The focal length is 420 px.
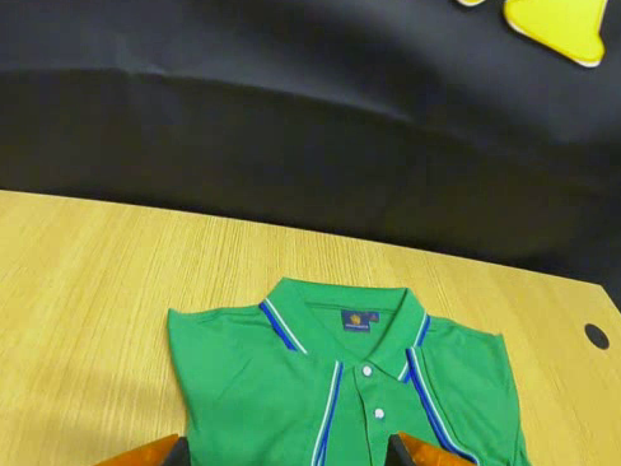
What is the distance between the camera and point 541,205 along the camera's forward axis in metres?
0.486

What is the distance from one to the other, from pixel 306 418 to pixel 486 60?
16.78 inches

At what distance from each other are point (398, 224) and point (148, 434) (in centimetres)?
39.0

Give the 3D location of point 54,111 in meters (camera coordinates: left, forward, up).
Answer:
(0.274, 0.362, 0.161)

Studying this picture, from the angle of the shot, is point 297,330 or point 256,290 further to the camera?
point 256,290

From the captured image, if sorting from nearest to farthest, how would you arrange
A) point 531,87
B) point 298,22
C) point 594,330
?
point 298,22 < point 531,87 < point 594,330

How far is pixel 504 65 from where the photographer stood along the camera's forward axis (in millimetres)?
373

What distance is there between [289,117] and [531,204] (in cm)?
33.3

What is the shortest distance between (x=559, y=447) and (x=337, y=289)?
11.67 inches

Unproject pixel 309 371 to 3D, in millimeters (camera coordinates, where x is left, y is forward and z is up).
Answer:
(0, 310, -126)

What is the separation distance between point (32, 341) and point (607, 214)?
72.7 cm

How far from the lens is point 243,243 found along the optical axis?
0.443 m

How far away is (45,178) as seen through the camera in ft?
1.349

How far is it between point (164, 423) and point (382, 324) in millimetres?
230

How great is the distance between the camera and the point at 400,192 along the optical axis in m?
0.471

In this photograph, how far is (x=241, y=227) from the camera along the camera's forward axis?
0.468 m

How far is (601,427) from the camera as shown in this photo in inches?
12.60

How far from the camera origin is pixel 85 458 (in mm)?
193

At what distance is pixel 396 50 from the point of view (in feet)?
1.191

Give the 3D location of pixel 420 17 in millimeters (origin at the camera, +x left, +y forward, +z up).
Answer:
(-108, 342, 247)

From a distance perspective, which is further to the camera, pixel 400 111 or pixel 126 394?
pixel 400 111

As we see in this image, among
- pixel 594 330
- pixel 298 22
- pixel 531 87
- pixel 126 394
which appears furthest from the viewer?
pixel 594 330

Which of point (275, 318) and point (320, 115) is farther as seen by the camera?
point (320, 115)
